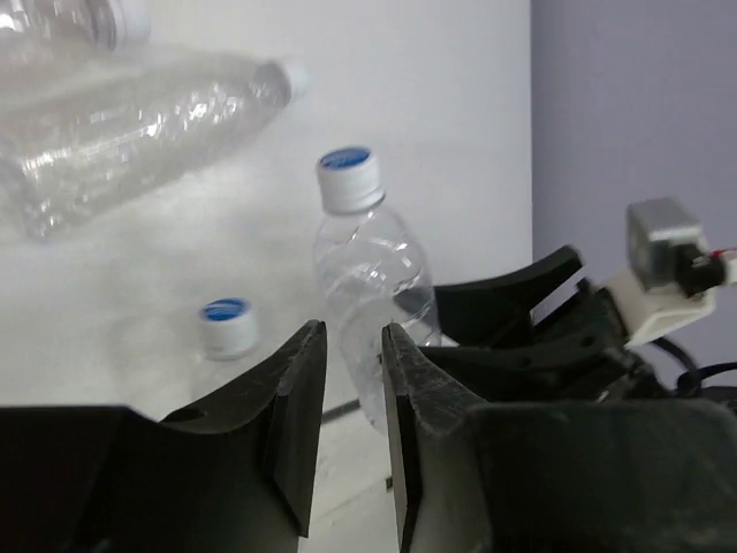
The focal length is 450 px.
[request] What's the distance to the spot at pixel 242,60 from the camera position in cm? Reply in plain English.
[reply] 32.8 cm or so.
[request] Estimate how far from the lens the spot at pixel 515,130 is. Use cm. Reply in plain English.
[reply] Looks like 65.2 cm.
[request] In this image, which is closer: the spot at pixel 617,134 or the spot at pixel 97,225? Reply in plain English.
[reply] The spot at pixel 97,225 is closer.
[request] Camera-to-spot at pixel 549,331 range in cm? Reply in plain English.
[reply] The spot at pixel 549,331 sits about 27.7 cm away.
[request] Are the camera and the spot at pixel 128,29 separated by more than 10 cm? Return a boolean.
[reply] True
